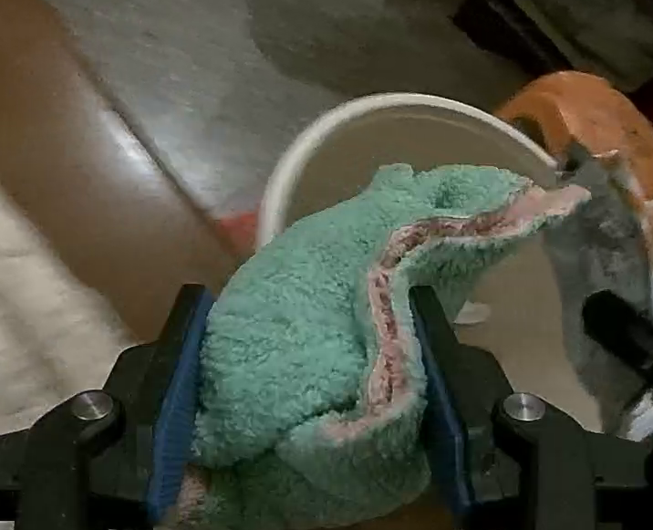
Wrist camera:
cream bucket (x, y) - (315,139)
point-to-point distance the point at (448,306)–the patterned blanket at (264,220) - not visible
